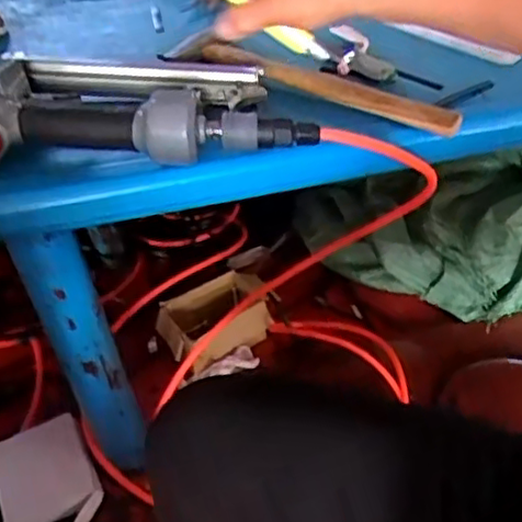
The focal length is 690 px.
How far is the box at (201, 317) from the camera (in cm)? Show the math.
Opposite edges: (158, 334), (262, 282)
Actual span ≈ 16.9 cm
Span in the image = √((262 - 158)² + (334 - 282)²) = 116 px
Depth = focal length × actual span / span in the image = 690 × 16.9 / 116 = 100.5 cm
